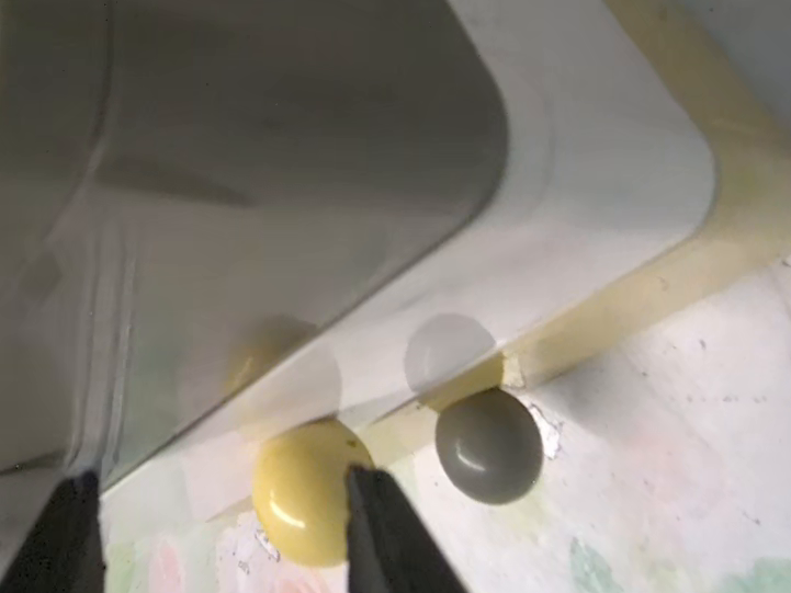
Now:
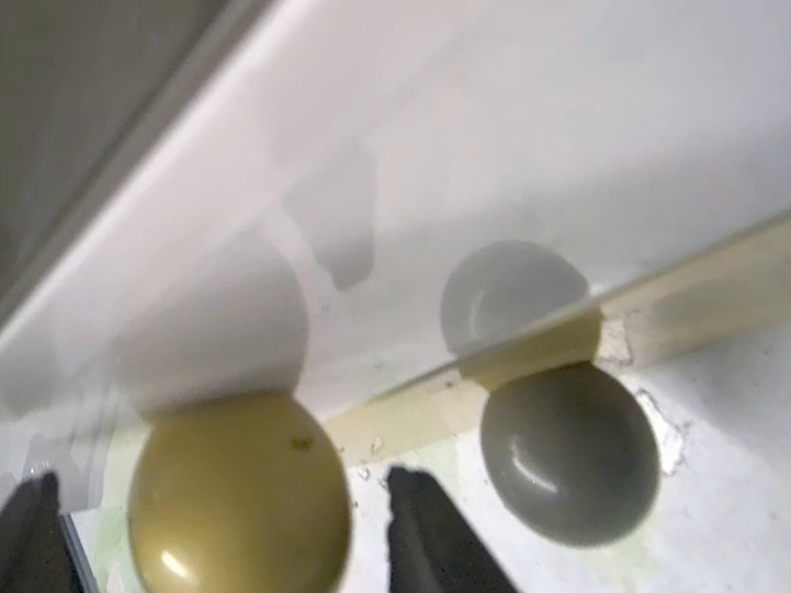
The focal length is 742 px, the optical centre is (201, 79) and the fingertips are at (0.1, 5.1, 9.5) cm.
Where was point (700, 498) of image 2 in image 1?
[572, 471]
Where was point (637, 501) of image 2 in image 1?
[531, 473]
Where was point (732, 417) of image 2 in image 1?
[585, 415]
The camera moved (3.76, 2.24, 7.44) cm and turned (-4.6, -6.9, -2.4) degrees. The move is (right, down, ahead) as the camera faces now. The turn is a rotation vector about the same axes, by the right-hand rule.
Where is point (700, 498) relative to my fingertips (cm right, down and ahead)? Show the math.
In image 1: (572, 471)
Lens distortion: small, but non-square pixels can throw off triangulation
Depth by eye ≈ 14.3 cm
Right of the camera ≈ 9.6 cm
Down from the camera ≈ 7.5 cm
Offset = (right, down, depth) − fingertips = (9.6, 7.5, 14.3) − (0.1, 5.1, 9.5) = (9.5, 2.4, 4.8) cm
Would the fingertips close on that exact spot? no
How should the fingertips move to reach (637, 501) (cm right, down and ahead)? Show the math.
In image 1: (531, 473)
Lens distortion: small, but non-square pixels can throw off triangulation
Depth by eye ≈ 12.2 cm
Right of the camera ≈ 7.2 cm
Down from the camera ≈ 6.5 cm
Offset = (right, down, depth) − fingertips = (7.2, 6.5, 12.2) − (0.1, 5.1, 9.5) = (7.1, 1.4, 2.7) cm
Would the fingertips close on that exact spot? no
